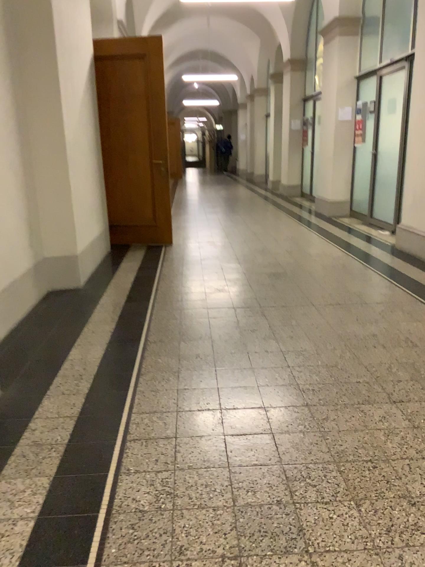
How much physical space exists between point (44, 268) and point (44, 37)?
69.6 inches

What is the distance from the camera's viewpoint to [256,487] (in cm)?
162

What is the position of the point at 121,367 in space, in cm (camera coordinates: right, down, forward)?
(-48, 49, 253)

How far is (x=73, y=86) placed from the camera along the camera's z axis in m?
4.22

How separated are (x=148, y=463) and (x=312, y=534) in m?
0.64

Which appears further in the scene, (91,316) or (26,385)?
(91,316)

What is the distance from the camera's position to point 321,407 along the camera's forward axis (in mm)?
2104

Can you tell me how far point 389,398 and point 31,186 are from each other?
2977mm

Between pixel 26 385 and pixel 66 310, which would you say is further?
pixel 66 310

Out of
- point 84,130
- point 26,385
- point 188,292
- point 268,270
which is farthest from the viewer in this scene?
point 84,130

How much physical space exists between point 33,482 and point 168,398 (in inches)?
28.4

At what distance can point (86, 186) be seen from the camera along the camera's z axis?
464 centimetres

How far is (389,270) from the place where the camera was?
13.8 ft

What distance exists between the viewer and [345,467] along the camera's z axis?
1.71 meters

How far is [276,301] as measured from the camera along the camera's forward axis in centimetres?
350

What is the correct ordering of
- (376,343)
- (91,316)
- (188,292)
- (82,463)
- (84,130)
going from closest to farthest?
(82,463), (376,343), (91,316), (188,292), (84,130)

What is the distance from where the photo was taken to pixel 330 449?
5.94ft

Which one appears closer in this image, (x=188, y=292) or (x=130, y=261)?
(x=188, y=292)

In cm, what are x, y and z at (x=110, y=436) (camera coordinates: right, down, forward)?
(-41, 65, 192)

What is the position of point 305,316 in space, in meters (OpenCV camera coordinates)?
(0.64, 0.27, 3.19)

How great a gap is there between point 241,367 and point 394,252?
2.87 meters

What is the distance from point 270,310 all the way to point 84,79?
2.96m

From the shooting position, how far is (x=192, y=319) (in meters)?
3.21
